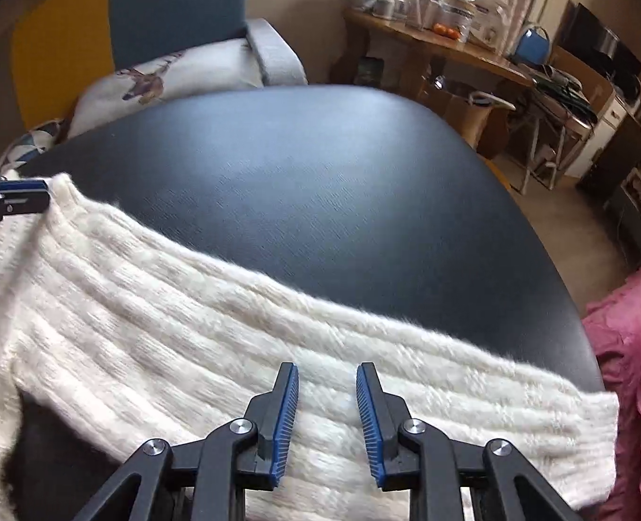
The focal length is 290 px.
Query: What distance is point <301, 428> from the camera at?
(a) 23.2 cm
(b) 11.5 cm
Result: b
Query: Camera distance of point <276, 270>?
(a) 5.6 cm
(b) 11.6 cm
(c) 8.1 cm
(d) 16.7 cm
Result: d
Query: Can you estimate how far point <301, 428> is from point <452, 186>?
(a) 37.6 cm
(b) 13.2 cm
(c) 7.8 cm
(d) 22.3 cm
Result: d
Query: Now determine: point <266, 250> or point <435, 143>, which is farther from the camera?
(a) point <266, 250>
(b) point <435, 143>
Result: b
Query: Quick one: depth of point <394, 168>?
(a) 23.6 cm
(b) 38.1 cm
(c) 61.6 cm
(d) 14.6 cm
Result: a
